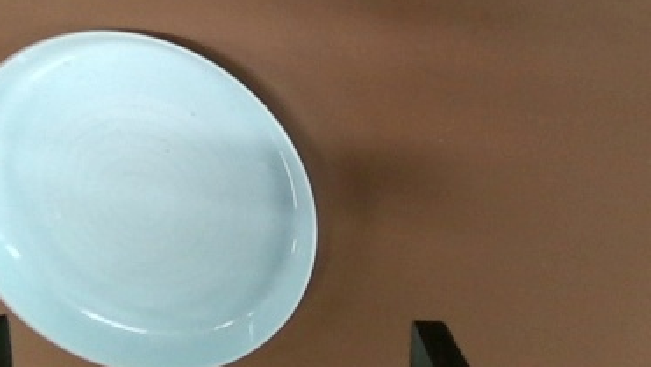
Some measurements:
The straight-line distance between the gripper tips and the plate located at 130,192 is one hundred eighty-eight millimetres.
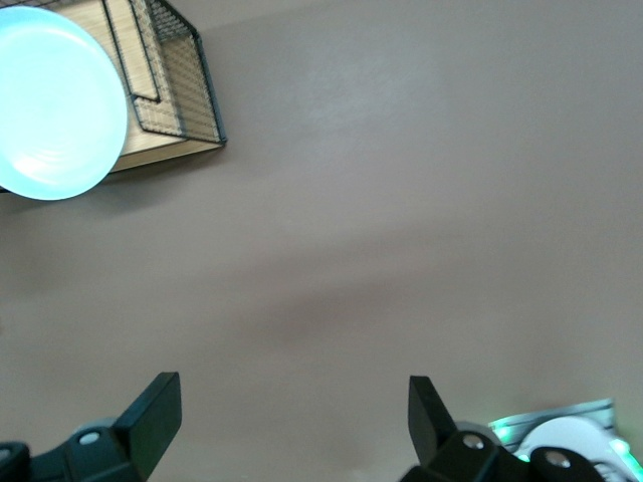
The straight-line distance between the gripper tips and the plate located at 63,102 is four hundred thirteen millimetres.
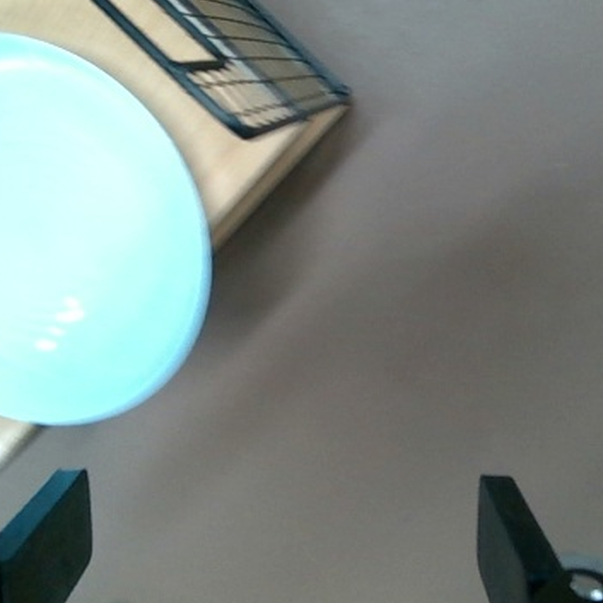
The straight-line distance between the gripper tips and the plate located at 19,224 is two hundred twenty-three millimetres.
